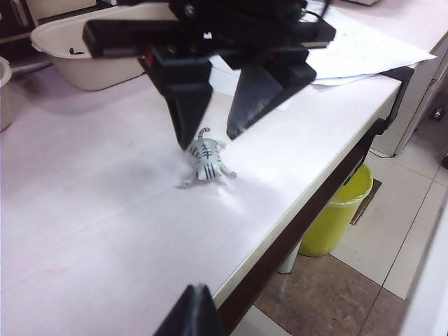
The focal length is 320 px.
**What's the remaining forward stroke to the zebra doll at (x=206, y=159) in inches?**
6.4 inches.

